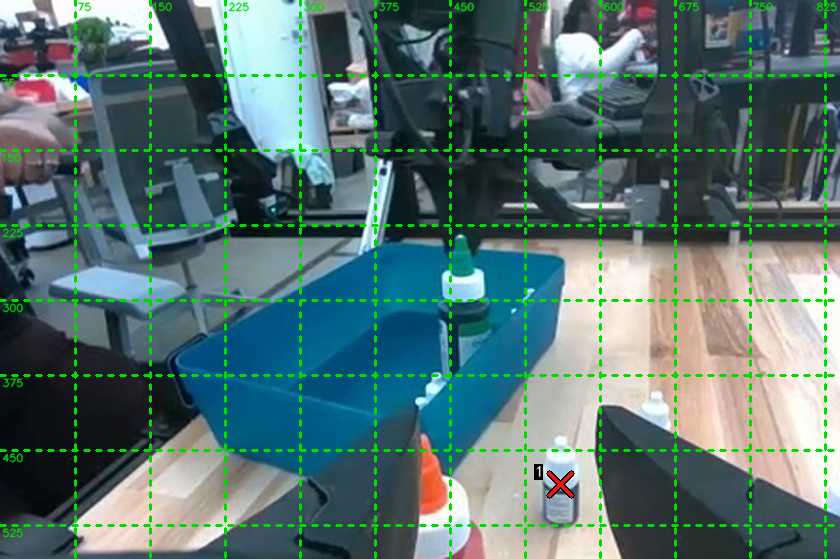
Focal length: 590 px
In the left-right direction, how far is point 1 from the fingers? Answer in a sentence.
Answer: Compared with the fingertips, point 1 sits off to the side by 1.8 inches to the right.
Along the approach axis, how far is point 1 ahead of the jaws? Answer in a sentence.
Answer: The gripper's remaining advance to be level with point 1 is 6.1 inches.
